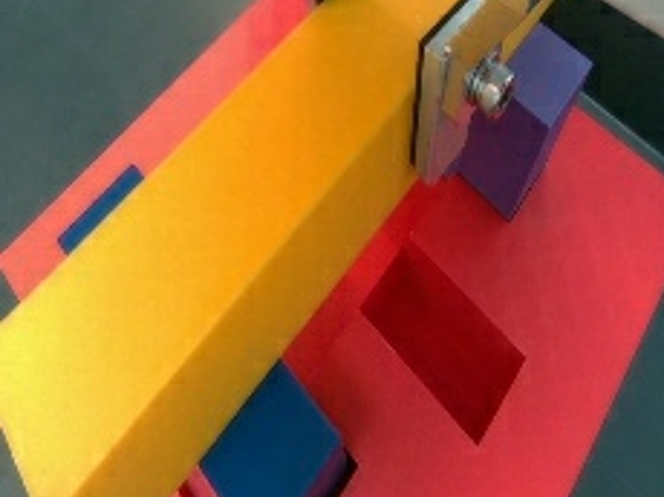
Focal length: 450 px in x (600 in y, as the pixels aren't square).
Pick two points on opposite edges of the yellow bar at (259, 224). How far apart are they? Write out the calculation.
True size ≈ 5.1 cm
Edge pixels: (173, 153), (334, 285)
Apparent size = √((334 - 173)² + (285 - 153)²) = 208 px
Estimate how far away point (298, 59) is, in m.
0.120
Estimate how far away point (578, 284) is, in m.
0.192
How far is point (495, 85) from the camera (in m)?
0.108
